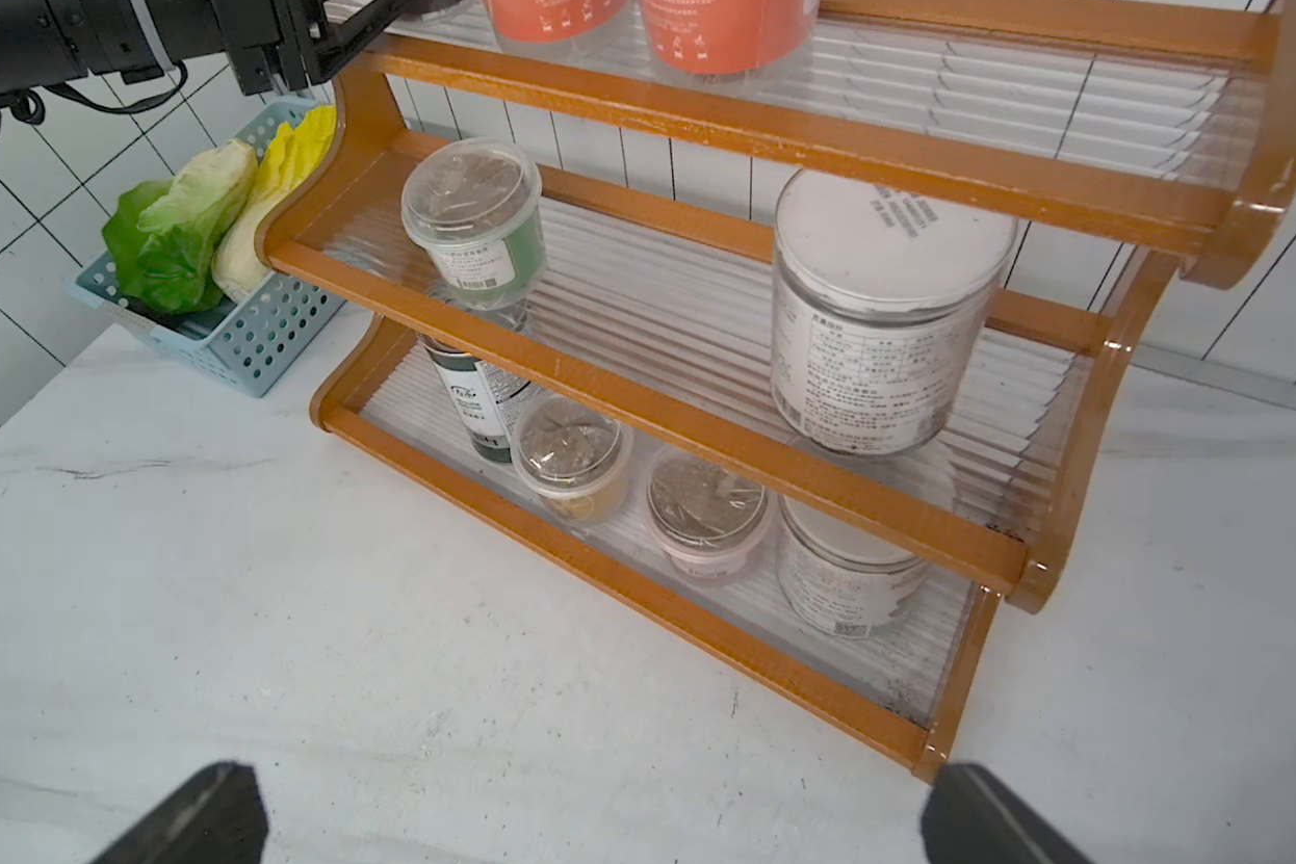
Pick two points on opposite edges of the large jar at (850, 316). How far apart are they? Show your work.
Physical size: about 7.6 cm
Opposite edges: (774, 299), (973, 345)
Apparent size = sqrt((973 - 774)^2 + (345 - 299)^2) = 204 px
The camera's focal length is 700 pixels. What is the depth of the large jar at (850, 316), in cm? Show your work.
Distance from the camera = focal length * physical size / apparent size = 700 * 7.6 / 204 = 26.1 cm
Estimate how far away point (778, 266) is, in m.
0.278
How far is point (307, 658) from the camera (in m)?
0.484
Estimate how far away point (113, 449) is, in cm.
63.4
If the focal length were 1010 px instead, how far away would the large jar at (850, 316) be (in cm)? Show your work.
Distance from the camera = focal length * physical size / apparent size = 1010 * 7.6 / 204 = 37.6 cm
